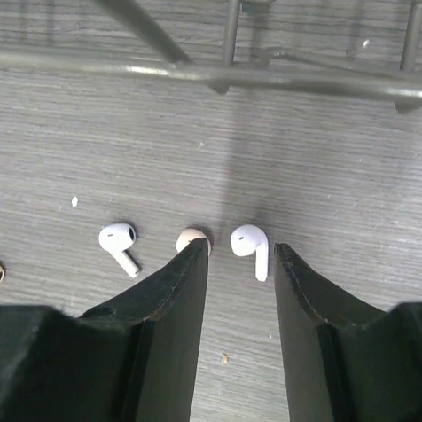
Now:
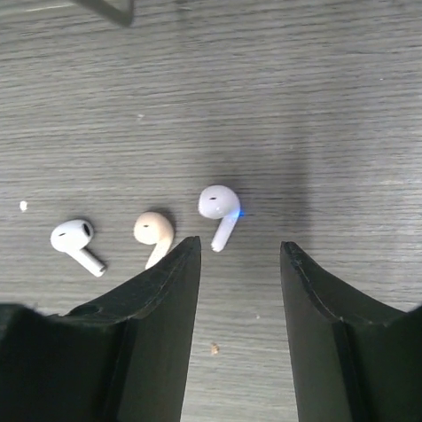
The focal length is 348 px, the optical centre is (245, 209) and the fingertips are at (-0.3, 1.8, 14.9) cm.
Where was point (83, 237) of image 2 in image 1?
[128, 240]
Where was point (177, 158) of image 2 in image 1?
[227, 186]
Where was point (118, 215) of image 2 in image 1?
[161, 226]
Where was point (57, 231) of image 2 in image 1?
[105, 231]
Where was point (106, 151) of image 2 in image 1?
[163, 168]
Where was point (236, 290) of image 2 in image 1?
[255, 310]
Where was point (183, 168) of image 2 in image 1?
[230, 196]
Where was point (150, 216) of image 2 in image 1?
[193, 233]
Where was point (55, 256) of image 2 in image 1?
[94, 251]
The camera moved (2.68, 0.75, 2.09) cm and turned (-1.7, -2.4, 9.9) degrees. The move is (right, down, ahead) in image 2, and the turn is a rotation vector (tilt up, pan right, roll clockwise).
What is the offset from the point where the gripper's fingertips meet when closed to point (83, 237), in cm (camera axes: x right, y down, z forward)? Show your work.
Match in image 1: (128, 240)
Lens distortion: small
Without the rotation = (128, 240) rotated by (1.7, 2.4, -9.9) degrees = (150, 247)
Parallax in x = 150 - 83 = 67 px
Pixels from centre = 150 - 245 = -95 px
Depth = (focal length · move right - pixels from centre · move ahead) / parallax = (348 · 2.68 - (-95) · 2.09) / 67 = (932.64 - (-198.55)) / 67 = 1131.19 / 67 = 16.9 cm
Right of the camera = (x - centre x) · depth / focal length = (83 - 245) · 16.9 / 348 = -7.9 cm
Down from the camera = (y - centre y) · depth / focal length = (237 - 209) · 16.9 / 348 = 1.4 cm
From the fingertips = (right, down, depth) - fingertips = (-7.9, 1.4, 16.9) - (-0.3, 1.8, 14.9) = (-7.6, -0.4, 2.0) cm
Is that point where the fingertips would close? no
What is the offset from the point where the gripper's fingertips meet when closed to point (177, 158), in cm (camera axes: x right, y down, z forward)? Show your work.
Match in image 1: (227, 186)
Lens distortion: small
Without the rotation = (227, 186) rotated by (1.7, 2.4, -9.9) degrees = (237, 178)
Parallax in x = 237 - 177 = 60 px
Pixels from centre = 237 - 245 = -8 px
Depth = (focal length · move right - pixels from centre · move ahead) / parallax = (348 · 2.68 - (-8) · 2.09) / 60 = (932.64 - (-16.72)) / 60 = 949.36 / 60 = 15.8 cm
Right of the camera = (x - centre x) · depth / focal length = (177 - 245) · 15.8 / 348 = -3.1 cm
Down from the camera = (y - centre y) · depth / focal length = (158 - 209) · 15.8 / 348 = -2.3 cm
From the fingertips = (right, down, depth) - fingertips = (-3.1, -2.3, 15.8) - (-0.3, 1.8, 14.9) = (-2.8, -4.1, 0.9) cm
Is that point where the fingertips would close? no
